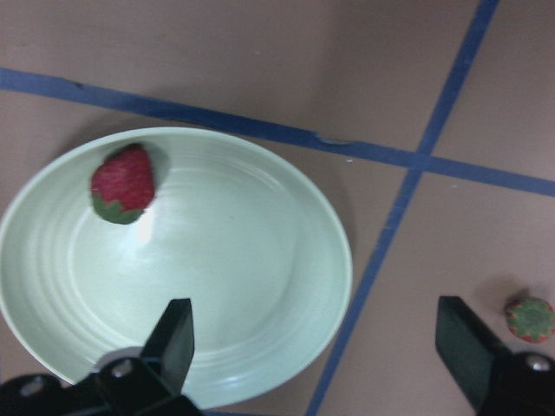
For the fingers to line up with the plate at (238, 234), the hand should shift 1.6 inches to the left.
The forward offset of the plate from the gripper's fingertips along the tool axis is 3.2 inches.
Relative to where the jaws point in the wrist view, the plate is 0.2 inches up.
